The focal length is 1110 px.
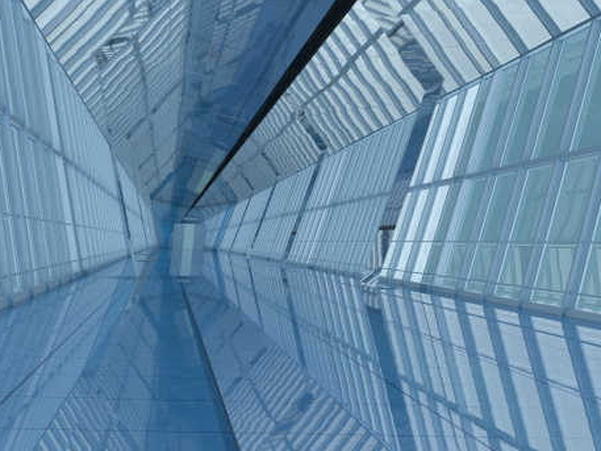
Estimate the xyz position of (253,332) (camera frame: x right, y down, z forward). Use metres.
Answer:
(-0.40, 0.86, 10.72)

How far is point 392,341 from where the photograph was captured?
406 inches

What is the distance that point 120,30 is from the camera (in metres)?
19.8

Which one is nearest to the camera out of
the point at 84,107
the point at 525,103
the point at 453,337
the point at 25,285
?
the point at 453,337

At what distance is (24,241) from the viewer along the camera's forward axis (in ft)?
49.7

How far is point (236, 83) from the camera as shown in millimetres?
22565

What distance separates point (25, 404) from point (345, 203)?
35200mm

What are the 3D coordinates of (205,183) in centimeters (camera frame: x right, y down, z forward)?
(-490, -224, 6070)

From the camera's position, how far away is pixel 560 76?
37258 millimetres

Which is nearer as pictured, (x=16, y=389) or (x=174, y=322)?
(x=16, y=389)

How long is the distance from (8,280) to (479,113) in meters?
30.5

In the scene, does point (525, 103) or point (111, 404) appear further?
point (525, 103)

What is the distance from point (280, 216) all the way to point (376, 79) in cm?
4001

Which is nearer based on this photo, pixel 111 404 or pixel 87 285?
pixel 111 404

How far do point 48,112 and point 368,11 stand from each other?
409 inches

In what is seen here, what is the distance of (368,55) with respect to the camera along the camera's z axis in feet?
61.6

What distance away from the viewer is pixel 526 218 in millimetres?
35033

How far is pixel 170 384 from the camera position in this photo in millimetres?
6665

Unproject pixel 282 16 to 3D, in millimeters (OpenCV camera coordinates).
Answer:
(-280, -2732, 15199)

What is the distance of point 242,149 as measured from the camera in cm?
3741

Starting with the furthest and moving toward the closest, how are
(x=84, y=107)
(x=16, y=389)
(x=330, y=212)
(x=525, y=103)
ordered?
(x=330, y=212) → (x=525, y=103) → (x=84, y=107) → (x=16, y=389)

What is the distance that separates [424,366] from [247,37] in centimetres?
1001

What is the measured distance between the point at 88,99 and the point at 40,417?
1884cm
